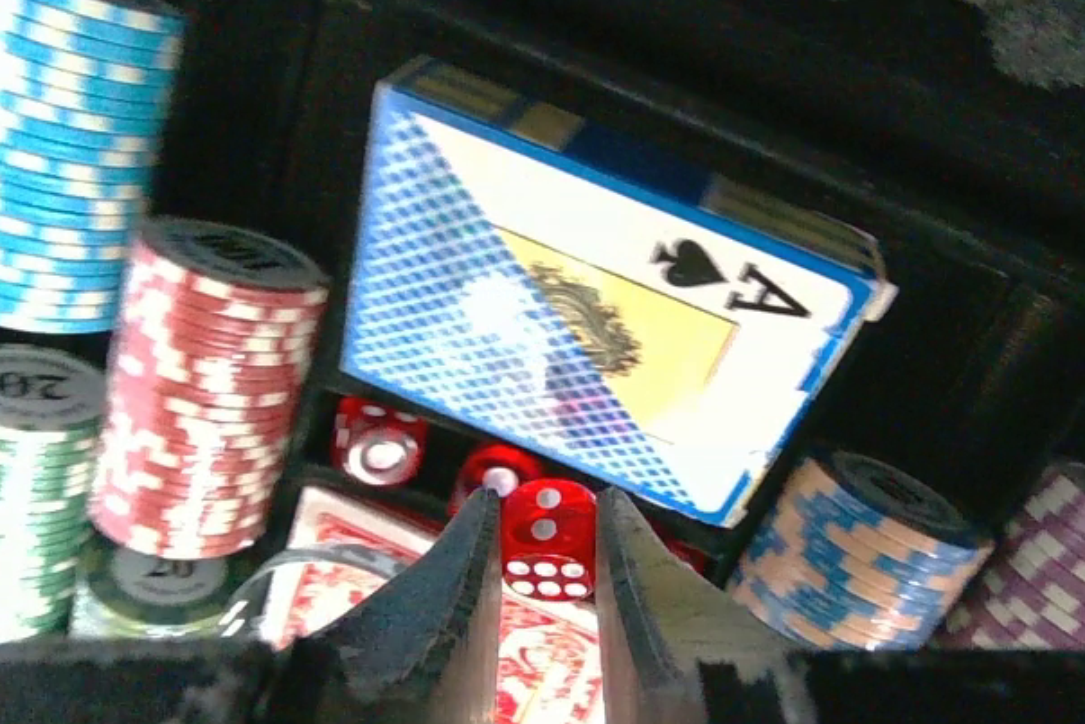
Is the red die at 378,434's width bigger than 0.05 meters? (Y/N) N.
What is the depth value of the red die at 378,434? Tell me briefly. 0.175 meters from the camera.
